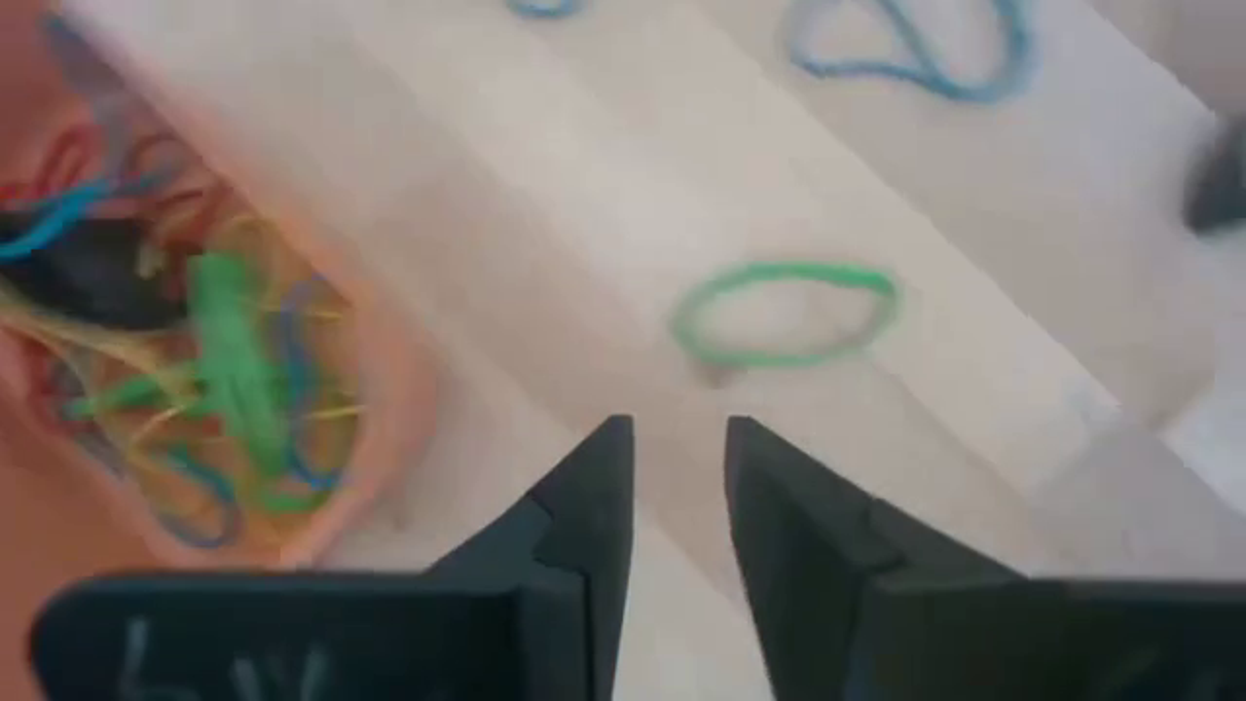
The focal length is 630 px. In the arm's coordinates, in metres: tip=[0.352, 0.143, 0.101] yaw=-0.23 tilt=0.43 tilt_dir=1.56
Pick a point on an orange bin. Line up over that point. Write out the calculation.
Orange bin: pixel (80, 524)
Where the gripper would land: (683, 420)
Error right in the picture: about -0.200 m
Error up in the picture: about -0.036 m
Picture right, in the arm's axes = (cos(yaw), sin(yaw)) = (cos(-0.23), sin(-0.23)) = (0.974, -0.228)
Picture up, in the arm's axes = (-sin(yaw), cos(yaw)) = (0.228, 0.974)
Move = error right * picture right + error up * picture up = -0.200 * (0.974, -0.228) + (-0.036) * (0.228, 0.974) = (-0.203, 0.011) m
Target = tip + move = (0.352, 0.143) + (-0.203, 0.011) = (0.149, 0.154) m
Length of the move = sqrt((-0.203)^2 + 0.011^2) = 0.203 m
Lined up before moving (within 0.02 m)? 0.203 >= 0.02, so no
